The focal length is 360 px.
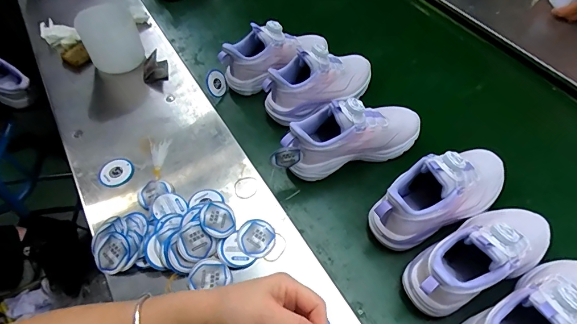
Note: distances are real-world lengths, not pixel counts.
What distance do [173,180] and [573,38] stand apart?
0.84m

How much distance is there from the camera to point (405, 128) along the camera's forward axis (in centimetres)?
56.0

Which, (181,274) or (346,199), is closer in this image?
(181,274)

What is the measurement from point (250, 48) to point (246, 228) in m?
0.33

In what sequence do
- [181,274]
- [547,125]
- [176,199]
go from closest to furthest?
[181,274] → [176,199] → [547,125]

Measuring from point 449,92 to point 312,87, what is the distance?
268 millimetres

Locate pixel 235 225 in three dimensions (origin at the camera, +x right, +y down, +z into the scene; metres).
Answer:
(-0.070, 0.085, 0.481)

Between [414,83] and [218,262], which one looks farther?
[414,83]

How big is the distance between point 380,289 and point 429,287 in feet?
0.31

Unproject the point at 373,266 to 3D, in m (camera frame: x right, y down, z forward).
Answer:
(0.114, 0.140, 0.489)

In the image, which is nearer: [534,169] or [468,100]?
[534,169]

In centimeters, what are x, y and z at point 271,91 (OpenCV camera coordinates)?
(-2.7, -11.4, 58.6)

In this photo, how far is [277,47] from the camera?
616mm

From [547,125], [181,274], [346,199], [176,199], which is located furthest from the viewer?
[547,125]

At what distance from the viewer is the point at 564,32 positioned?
0.75m

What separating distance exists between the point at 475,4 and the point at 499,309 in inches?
26.11

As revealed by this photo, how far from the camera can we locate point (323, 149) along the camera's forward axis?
1.689 feet

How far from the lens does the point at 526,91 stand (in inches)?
26.17

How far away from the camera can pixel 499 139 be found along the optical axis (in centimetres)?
61.8

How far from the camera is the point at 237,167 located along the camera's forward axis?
1.772ft

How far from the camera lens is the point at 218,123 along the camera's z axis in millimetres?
586

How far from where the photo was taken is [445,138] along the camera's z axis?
2.002 ft

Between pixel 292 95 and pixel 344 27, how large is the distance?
0.27 m
